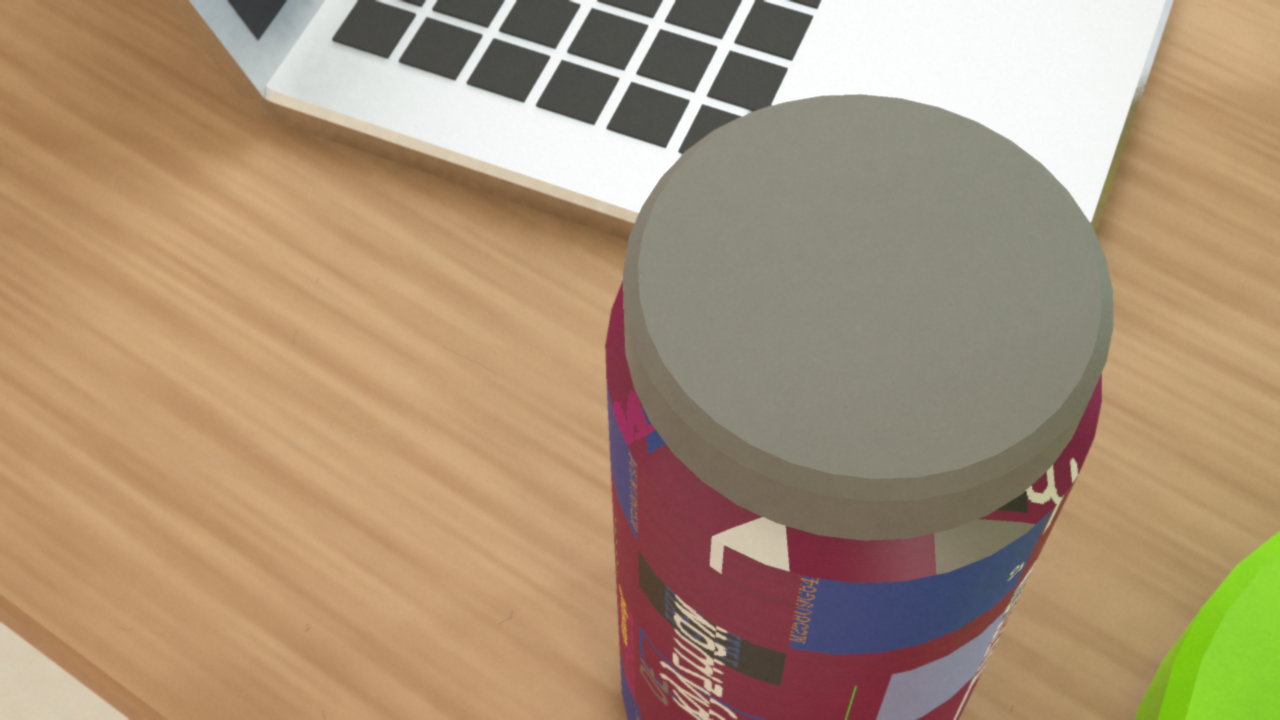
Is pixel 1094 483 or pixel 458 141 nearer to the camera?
pixel 1094 483

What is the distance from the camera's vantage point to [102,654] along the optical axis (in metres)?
0.34

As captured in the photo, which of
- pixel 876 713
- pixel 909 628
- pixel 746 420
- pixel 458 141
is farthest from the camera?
pixel 458 141

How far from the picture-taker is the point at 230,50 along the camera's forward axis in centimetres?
39.7

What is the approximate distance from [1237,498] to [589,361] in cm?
14.8

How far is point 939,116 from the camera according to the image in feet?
0.73

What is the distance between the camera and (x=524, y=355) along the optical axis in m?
0.38

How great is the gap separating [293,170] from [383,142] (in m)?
0.03

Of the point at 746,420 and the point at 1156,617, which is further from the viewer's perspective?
the point at 1156,617

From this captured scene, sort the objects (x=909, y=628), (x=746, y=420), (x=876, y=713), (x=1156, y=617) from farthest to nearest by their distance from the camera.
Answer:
1. (x=1156, y=617)
2. (x=876, y=713)
3. (x=909, y=628)
4. (x=746, y=420)

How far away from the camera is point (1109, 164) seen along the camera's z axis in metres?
0.39

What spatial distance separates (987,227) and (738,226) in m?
0.03

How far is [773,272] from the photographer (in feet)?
0.69

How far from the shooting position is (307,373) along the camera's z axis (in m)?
0.38

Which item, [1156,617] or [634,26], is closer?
[1156,617]

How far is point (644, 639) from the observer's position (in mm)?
269

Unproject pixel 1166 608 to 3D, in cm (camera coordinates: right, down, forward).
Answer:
(11.2, 5.3, 34.6)

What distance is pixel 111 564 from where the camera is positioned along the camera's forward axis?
35.3cm

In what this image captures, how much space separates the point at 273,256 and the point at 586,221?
7.7 centimetres

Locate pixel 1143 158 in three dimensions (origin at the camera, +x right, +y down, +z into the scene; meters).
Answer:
(0.127, -0.051, 0.409)

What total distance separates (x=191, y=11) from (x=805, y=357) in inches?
9.46

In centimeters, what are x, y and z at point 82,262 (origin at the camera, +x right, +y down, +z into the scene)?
(-13.5, -2.4, 39.5)
